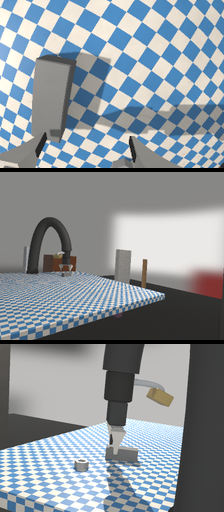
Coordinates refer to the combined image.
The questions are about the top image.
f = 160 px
the spot at (121, 140) camera range = 170 mm
farther from viewpoint the spot at (21, 60) vs the nut at (121, 165) = the nut at (121, 165)
the block at (51, 95) distance to camera = 122 mm
the spot at (196, 18) range from camera = 135 mm
the spot at (212, 103) distance from lens = 164 mm
the spot at (43, 14) depth (from camera) = 128 mm
